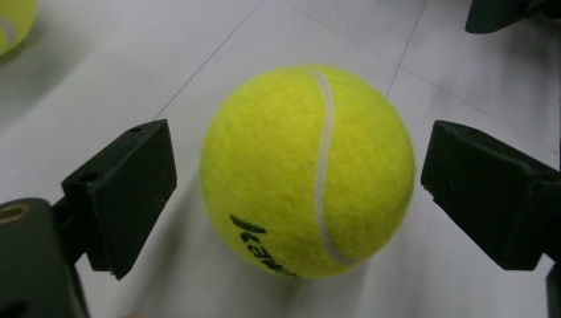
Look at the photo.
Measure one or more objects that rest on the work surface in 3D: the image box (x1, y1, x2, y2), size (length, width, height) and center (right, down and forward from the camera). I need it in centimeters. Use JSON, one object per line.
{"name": "yellow tennis ball", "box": [200, 65, 414, 277], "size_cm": [5.4, 5.0, 6.4], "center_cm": [0.3, 1.0, 9.2]}

